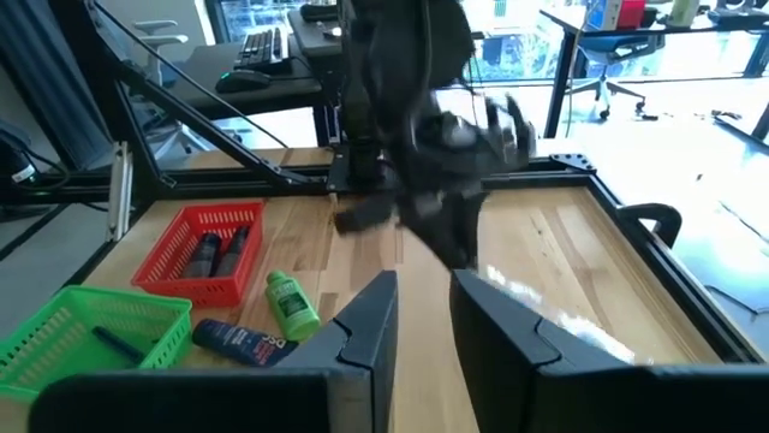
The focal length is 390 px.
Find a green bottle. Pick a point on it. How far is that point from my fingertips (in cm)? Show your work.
Where the fingertips would meet: pixel (430, 281), depth ≈ 10.9 cm
Green bottle: pixel (294, 313), depth ≈ 41.2 cm
Forward = object depth - fingertip depth = 41.2 - 10.9 = 30.3 cm
Right of the fingertips ≈ -11.5 cm
Down from the fingertips ≈ 8.5 cm
Distance = sqrt(forward^2 + right^2 + down^2) = sqrt(30.3^2 + (-11.5)^2 + 8.5^2) = 33.5 cm
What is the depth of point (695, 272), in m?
1.676
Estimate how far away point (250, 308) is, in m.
0.451
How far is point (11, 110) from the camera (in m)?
2.177
